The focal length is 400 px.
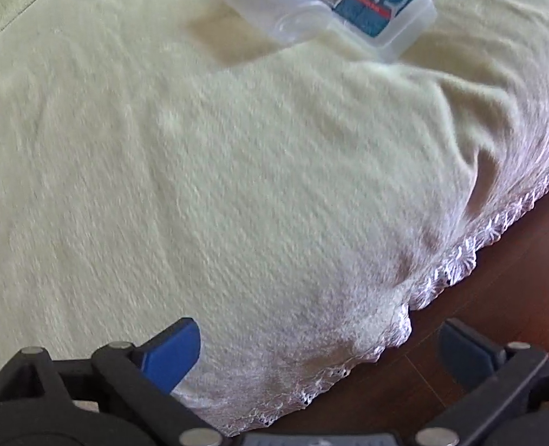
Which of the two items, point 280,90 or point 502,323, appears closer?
point 280,90

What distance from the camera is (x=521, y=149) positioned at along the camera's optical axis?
25.5 centimetres

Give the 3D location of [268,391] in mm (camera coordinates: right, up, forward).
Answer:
(-7, -132, 298)

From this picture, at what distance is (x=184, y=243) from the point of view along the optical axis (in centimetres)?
21.2

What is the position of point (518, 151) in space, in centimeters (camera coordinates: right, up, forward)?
(17.9, 5.4, 25.5)

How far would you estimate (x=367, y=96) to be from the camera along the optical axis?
8.85 inches

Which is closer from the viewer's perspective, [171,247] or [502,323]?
[171,247]

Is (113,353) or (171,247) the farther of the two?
(171,247)

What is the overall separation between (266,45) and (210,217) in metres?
0.12

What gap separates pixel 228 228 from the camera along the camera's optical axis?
21.2 cm

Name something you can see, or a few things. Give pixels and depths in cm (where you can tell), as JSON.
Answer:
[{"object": "lace hem", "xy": [466, 255]}, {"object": "blue label", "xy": [374, 7], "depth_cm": 23.3}, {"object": "pale green cover", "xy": [168, 152], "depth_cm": 23.1}, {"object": "clear container", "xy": [276, 4]}]

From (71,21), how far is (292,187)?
12.98 inches

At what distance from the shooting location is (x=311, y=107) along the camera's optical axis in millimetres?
226

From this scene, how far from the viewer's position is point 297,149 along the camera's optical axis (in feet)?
0.72

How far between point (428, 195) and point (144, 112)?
0.19 metres

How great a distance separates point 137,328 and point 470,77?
247 millimetres

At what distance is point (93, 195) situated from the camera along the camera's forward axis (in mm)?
232

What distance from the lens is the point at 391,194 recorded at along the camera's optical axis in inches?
8.64
